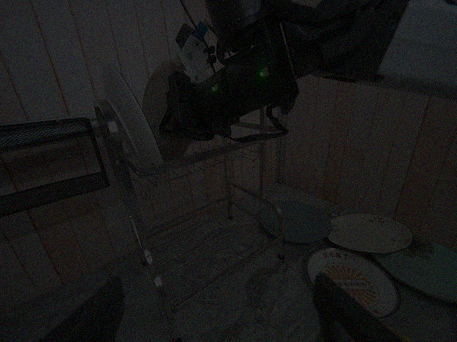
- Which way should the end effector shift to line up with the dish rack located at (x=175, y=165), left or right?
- left
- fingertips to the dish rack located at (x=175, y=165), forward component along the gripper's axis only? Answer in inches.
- around 7.4 inches
